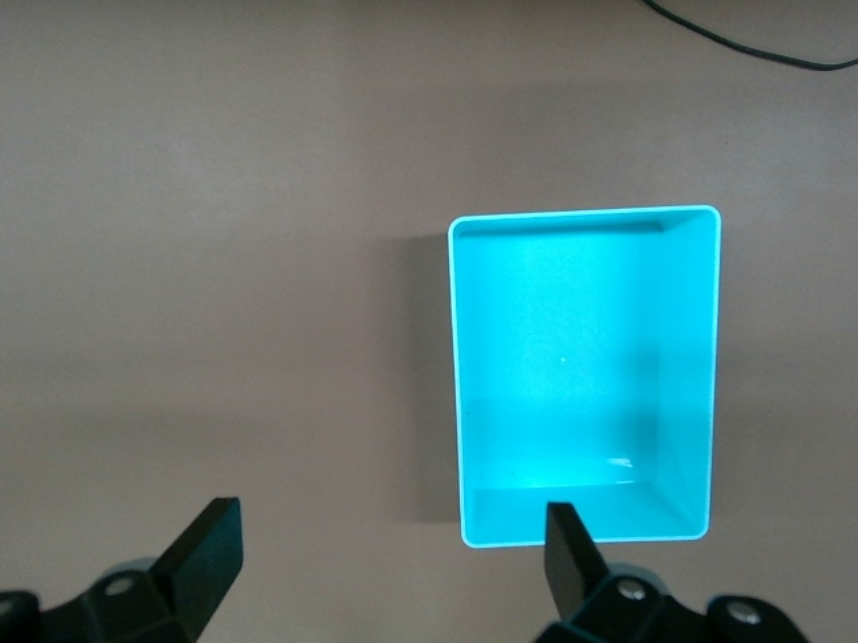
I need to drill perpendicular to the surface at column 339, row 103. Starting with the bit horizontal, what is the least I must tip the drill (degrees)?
approx. 90°

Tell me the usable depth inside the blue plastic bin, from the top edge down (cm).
approx. 10 cm

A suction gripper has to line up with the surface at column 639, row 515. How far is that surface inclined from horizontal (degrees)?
approx. 87°

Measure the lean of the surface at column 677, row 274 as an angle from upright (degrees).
approx. 4°

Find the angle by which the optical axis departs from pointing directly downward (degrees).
approx. 9°

